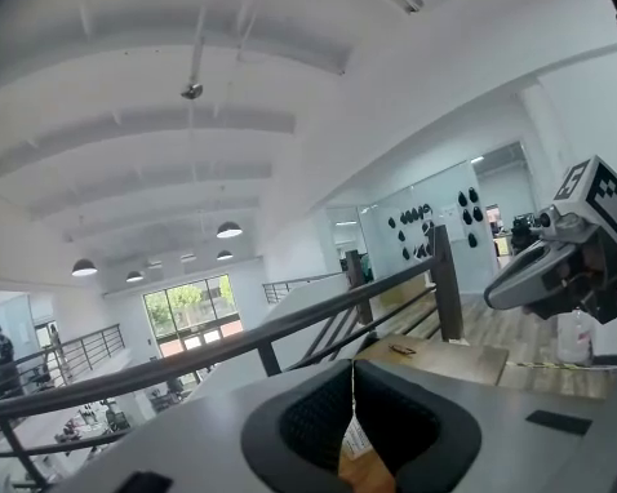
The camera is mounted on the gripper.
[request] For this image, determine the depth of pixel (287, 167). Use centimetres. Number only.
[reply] 383.9
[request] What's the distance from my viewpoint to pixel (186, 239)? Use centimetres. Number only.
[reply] 542.6
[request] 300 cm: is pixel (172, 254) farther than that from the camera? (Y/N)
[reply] Y
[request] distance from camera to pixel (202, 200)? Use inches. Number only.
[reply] 189.9
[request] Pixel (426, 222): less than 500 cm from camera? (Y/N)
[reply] Y
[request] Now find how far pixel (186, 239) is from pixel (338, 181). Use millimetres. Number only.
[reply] 4876
